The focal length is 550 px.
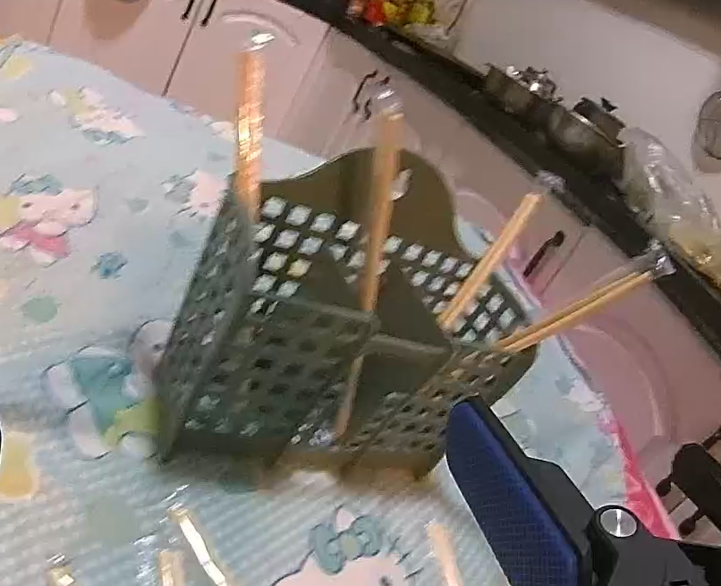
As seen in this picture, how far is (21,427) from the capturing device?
0.21 m

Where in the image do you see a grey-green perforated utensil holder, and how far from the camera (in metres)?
[275, 348], 0.228 metres

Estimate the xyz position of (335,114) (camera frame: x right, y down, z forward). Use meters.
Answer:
(-0.056, -0.494, 1.491)

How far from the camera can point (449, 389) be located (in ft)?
0.95

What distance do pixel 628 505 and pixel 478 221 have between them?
0.61m

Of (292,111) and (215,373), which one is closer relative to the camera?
(215,373)

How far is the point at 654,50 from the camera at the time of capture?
123.7 cm

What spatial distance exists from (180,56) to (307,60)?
40.5cm

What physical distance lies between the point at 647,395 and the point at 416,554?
1.616ft

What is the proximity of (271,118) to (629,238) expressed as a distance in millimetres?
1329

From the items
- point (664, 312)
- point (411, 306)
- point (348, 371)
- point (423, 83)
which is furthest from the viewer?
point (423, 83)

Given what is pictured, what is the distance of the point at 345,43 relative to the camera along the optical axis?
4.971 feet

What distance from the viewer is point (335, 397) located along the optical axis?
264mm

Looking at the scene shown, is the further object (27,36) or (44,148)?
(27,36)

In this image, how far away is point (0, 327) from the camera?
0.24m

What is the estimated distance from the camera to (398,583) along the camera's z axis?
0.26 metres

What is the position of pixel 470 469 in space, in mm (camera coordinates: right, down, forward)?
(23, 35, 107)

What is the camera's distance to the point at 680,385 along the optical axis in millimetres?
601
